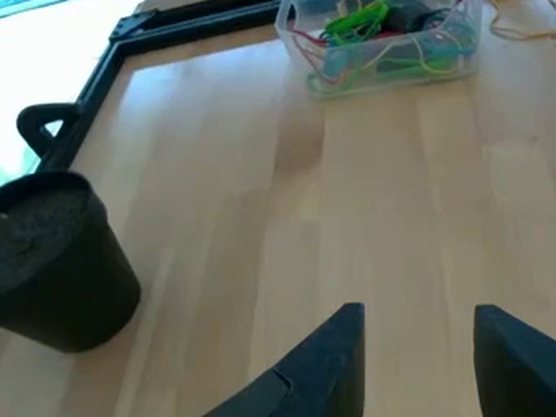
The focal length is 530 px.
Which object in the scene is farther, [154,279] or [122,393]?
[154,279]

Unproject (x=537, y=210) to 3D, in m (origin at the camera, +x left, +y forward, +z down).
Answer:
(-0.193, 0.368, 0.001)

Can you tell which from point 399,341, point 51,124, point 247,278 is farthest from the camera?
point 51,124

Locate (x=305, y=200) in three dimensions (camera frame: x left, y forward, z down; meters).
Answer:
(-0.025, 0.457, -0.007)

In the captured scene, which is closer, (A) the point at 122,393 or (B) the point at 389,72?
(A) the point at 122,393

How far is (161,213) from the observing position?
19.99 inches

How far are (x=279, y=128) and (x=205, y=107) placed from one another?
114mm

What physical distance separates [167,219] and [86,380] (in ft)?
0.514

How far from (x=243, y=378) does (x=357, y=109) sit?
0.947 feet

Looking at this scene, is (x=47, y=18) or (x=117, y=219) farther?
(x=47, y=18)

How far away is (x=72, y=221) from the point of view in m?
0.395

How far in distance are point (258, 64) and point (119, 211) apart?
0.810 ft

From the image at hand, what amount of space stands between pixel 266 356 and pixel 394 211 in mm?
151

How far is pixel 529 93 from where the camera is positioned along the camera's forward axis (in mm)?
458

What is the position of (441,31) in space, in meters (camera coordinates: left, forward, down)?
(-0.151, 0.476, -0.163)

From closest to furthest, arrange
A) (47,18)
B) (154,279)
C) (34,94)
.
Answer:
1. (154,279)
2. (34,94)
3. (47,18)

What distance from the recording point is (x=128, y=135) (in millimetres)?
624

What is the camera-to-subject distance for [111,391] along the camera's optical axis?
0.386 meters

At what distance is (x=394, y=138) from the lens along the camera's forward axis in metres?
0.475

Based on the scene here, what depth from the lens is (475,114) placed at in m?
0.462

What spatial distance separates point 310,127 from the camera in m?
0.528

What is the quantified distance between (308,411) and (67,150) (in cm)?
61.5

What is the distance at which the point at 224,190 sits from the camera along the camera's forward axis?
0.501m
